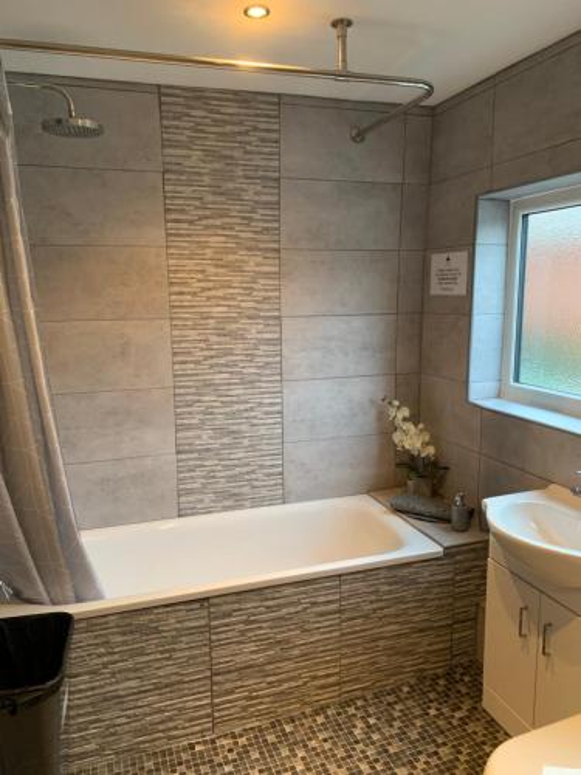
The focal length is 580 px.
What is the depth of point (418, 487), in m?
2.971
